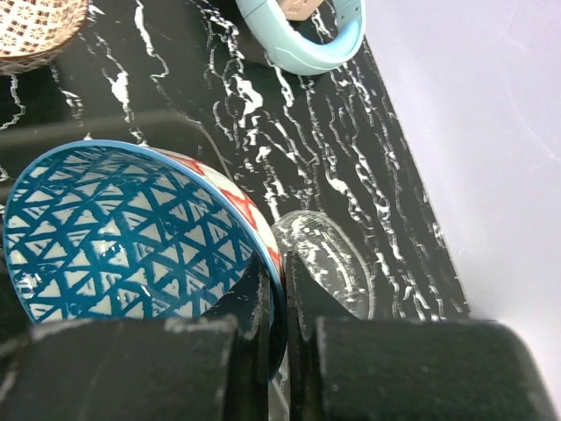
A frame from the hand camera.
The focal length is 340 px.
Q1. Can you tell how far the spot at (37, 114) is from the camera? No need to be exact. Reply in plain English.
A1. 9 inches, roughly.

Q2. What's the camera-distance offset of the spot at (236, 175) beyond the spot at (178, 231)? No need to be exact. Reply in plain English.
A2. Roughly 6 inches.

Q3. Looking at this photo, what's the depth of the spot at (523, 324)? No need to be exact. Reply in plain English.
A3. I'd say 20 inches.

